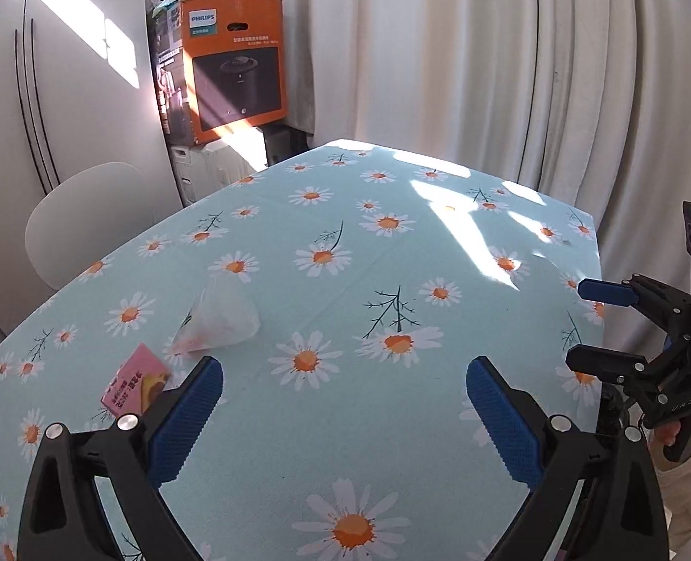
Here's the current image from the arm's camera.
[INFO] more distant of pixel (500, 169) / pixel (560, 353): Pixel (500, 169).
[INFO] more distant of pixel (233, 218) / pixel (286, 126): Pixel (286, 126).
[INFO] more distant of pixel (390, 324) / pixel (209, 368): Pixel (390, 324).
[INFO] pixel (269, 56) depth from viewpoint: 872 millimetres.
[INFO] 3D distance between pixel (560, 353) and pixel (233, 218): 426 millimetres.
